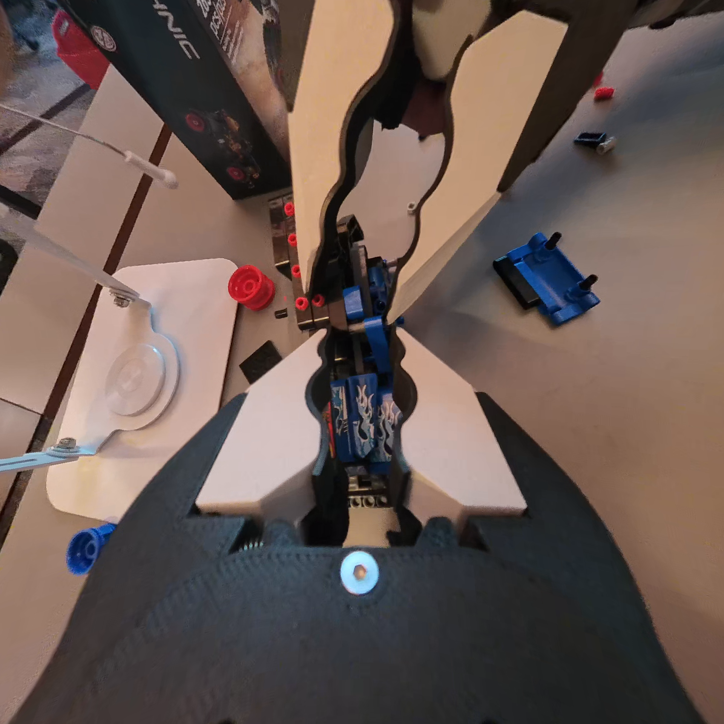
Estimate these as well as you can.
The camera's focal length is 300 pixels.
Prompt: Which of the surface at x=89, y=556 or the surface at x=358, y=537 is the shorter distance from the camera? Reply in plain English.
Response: The surface at x=358, y=537, it seems.

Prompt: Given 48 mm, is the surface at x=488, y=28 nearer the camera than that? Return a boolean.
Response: false

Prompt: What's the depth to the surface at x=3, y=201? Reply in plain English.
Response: Looks like 1296 mm.

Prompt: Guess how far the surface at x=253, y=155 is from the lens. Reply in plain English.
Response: 243 mm or so.

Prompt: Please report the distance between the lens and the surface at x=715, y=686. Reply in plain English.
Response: Looks like 134 mm.

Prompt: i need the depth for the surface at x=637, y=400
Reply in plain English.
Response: It's roughly 166 mm from the lens.

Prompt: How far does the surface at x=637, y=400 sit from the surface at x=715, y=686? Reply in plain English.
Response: About 126 mm apart.

